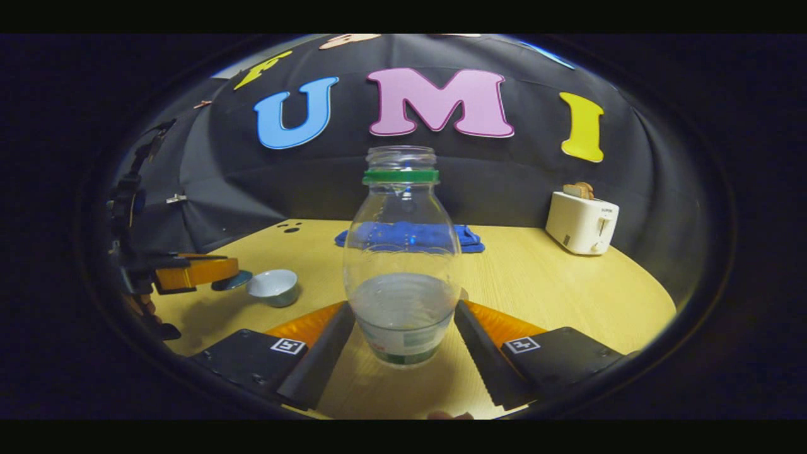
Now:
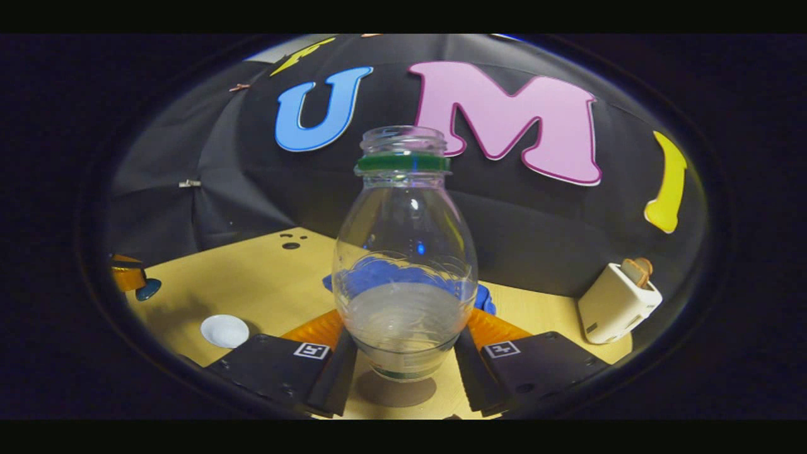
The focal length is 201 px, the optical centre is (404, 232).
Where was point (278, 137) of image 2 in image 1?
[262, 140]
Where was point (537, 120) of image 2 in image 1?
[460, 102]
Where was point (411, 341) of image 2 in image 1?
moved
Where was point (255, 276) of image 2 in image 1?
[276, 250]
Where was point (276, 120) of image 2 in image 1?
[257, 125]
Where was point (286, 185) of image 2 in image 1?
[276, 179]
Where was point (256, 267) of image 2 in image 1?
[273, 245]
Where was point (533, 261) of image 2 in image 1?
[481, 196]
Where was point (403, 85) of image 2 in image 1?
[364, 89]
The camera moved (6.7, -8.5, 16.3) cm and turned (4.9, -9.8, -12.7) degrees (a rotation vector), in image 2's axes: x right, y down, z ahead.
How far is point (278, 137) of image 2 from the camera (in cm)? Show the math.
Same point in image 1: (262, 140)
Lens distortion: too large to triangulate
Estimated depth ~ 47.9 cm
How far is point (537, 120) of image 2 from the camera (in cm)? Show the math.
Same point in image 1: (460, 102)
Lens distortion: too large to triangulate
Estimated depth ~ 24.7 cm
